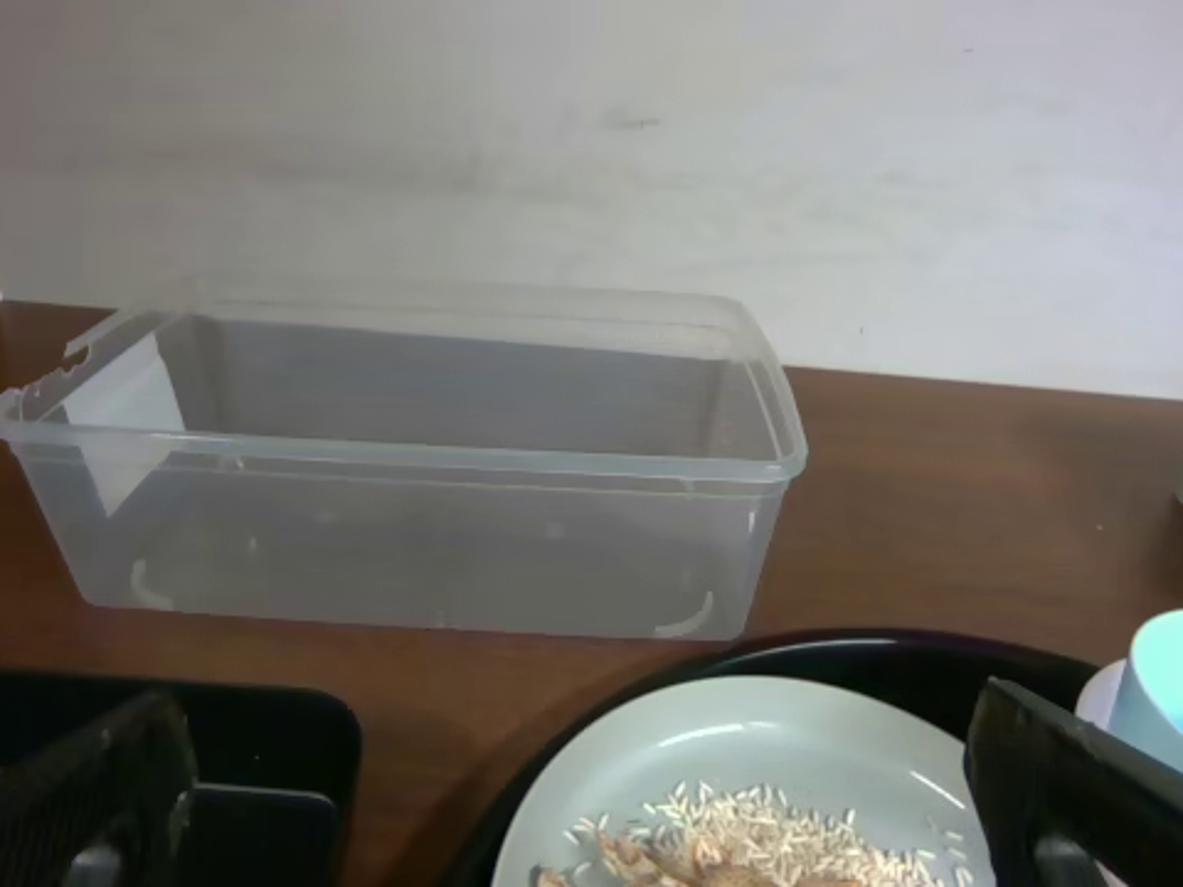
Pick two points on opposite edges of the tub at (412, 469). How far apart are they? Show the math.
Physical span ≈ 29.4 cm
Edge pixels: (5, 441), (800, 471)
Apparent span = sqrt((800 - 5)^2 + (471 - 441)^2) = 796 px
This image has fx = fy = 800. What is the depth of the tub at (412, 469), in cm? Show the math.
Depth = focal length * physical span / apparent span = 800 * 29.4 / 796 = 29.5 cm
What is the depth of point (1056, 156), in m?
0.53
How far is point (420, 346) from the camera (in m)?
0.46
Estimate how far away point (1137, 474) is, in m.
0.50
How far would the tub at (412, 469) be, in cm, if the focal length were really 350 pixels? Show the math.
Depth = focal length * physical span / apparent span = 350 * 29.4 / 796 = 12.9 cm
